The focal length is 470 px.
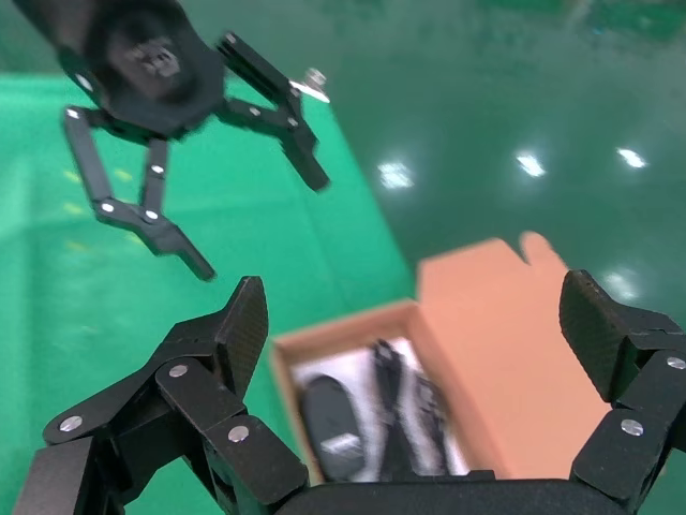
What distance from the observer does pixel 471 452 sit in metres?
0.489

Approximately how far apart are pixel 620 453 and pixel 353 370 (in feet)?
1.598

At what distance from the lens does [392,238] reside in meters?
0.701

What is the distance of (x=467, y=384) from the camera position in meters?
0.485

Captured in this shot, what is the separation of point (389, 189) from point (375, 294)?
22.1 cm

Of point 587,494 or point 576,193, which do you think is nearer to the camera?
point 587,494

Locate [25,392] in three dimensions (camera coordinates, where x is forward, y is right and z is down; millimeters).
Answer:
(465, -300, 128)

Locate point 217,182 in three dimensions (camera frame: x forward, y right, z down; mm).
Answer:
(693, -180, -107)

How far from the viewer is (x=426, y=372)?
1.832 ft

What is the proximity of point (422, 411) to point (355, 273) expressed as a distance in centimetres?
20.6

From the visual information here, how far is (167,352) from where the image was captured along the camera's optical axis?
0.369 feet

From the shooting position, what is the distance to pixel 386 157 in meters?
0.827

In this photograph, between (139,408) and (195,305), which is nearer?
(139,408)

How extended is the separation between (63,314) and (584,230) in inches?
31.76

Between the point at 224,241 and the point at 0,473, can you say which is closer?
the point at 0,473

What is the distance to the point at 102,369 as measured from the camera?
0.493 m

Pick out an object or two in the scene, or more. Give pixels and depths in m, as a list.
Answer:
- metal clip (311, 84): 0.918 m
- box (349, 335): 0.548 m

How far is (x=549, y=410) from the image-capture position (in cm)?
47.6
